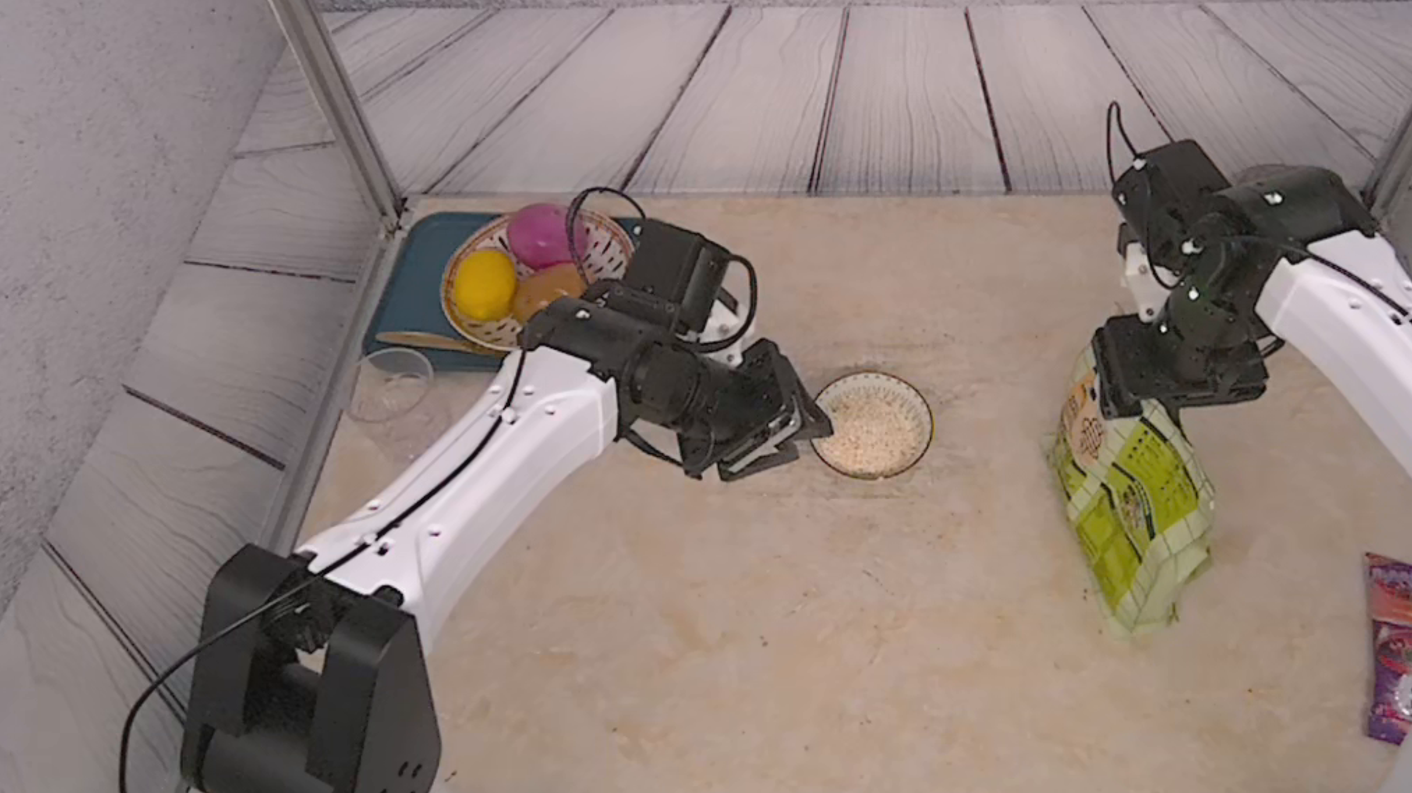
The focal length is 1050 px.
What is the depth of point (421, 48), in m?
1.113
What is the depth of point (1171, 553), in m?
0.798
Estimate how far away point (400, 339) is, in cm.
111.7
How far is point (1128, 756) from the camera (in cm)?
84.0
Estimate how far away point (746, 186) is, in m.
1.267
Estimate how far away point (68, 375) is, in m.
0.757
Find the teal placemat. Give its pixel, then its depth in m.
(407, 298), 1.137 m
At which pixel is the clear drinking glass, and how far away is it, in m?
(385, 383), 1.030 m
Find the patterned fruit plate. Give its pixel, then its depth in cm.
(607, 233), 116.2 cm
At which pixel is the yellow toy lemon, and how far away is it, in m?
(485, 279), 1.094 m
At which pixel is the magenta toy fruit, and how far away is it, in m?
(540, 234), 1.117 m
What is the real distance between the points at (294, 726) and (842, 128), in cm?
86.0
